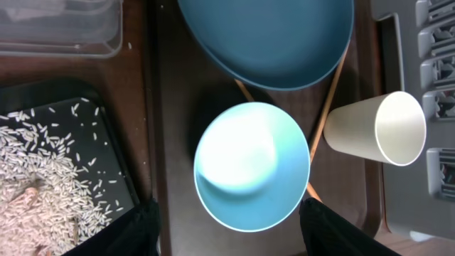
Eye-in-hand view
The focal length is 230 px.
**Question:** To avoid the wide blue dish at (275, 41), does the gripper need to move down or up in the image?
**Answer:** Down.

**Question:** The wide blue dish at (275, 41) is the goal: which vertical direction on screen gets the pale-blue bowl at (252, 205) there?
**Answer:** Up.

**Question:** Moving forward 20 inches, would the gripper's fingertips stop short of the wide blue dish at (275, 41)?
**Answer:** No.

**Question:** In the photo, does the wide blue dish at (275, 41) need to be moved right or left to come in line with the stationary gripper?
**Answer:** Left.

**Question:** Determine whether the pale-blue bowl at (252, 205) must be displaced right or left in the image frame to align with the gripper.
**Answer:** Left.

